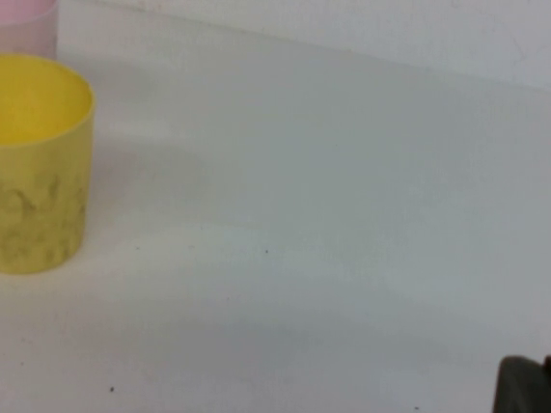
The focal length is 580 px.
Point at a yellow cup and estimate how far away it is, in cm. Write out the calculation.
Pixel: (45, 99)
Endpoints: (47, 60), (47, 268)
Span in the image = 268 - 60 = 208 px
Physical span: about 10.1 cm
Depth = focal length * physical span / span in the image = 580 * 10.1 / 208 = 28.2 cm
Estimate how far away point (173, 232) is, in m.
0.337
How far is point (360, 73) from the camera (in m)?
0.535
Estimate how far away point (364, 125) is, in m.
0.469
